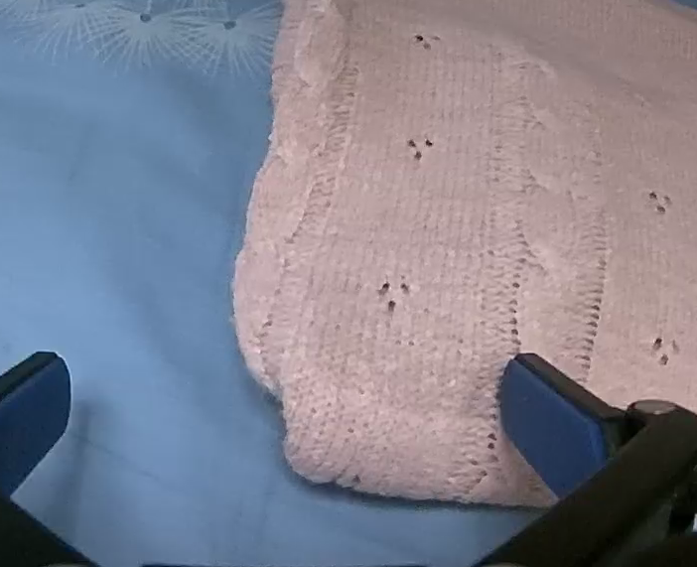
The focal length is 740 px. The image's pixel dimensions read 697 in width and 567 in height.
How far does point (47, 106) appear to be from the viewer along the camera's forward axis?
0.748ft

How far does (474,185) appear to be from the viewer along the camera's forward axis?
0.201m

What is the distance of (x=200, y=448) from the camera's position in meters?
0.180

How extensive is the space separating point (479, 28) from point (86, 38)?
14.2cm

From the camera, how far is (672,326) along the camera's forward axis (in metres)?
0.193

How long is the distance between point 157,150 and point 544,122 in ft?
0.397

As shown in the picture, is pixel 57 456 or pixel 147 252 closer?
pixel 57 456

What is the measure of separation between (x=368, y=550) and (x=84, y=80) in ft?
0.578

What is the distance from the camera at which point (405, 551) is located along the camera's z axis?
175 mm

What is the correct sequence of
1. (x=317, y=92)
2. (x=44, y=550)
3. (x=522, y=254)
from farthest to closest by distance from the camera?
(x=317, y=92)
(x=522, y=254)
(x=44, y=550)

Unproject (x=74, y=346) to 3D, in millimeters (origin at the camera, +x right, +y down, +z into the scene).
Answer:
(-72, 18, 188)

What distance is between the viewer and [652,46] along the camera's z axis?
0.959 feet

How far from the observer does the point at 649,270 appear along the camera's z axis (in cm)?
19.9

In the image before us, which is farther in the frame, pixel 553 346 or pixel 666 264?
pixel 666 264

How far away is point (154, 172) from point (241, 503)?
10.5 centimetres

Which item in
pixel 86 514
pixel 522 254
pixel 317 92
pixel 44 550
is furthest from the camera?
pixel 317 92

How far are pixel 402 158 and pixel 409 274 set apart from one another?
40 millimetres

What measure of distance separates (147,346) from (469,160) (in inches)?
4.02

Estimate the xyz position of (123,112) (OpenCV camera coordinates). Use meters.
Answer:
(-0.074, -0.055, 0.232)

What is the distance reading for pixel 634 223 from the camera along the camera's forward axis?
205 millimetres

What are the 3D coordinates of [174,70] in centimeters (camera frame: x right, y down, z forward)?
(-6.0, -7.3, 24.6)

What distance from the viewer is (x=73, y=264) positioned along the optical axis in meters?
0.200

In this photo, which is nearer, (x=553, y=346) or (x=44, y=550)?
(x=44, y=550)
